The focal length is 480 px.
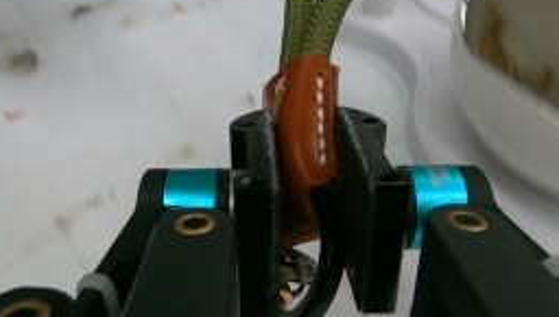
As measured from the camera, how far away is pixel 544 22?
0.648 ft

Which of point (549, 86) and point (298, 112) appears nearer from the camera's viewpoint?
point (298, 112)

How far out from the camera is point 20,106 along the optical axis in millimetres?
277

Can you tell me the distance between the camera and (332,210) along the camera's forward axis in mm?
107

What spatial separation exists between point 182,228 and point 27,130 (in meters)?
0.230

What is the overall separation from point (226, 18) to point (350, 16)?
8.8 centimetres

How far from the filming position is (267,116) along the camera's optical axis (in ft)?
0.396

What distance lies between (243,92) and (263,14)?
8.7 cm

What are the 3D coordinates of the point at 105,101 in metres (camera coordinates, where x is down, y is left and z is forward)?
(-0.033, 0.102, 0.277)

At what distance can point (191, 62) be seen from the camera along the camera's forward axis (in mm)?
300

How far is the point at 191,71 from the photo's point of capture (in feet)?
0.964

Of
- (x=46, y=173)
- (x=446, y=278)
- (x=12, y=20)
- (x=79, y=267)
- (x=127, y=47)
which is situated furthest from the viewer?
(x=12, y=20)

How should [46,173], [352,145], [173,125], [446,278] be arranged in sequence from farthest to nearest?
[173,125] > [46,173] > [352,145] > [446,278]

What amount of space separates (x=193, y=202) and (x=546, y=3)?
0.168 m

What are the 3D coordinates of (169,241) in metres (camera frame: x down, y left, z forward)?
(0.012, 0.016, 0.070)

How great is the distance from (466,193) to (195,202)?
0.050 m

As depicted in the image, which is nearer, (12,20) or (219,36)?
(219,36)

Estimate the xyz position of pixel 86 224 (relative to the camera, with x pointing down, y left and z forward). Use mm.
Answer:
(30, 90, 216)

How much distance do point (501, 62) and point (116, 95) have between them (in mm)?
208

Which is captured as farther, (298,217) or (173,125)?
(173,125)

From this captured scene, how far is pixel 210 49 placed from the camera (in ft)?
1.015

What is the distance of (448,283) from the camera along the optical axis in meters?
0.069

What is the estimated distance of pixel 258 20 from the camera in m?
0.330
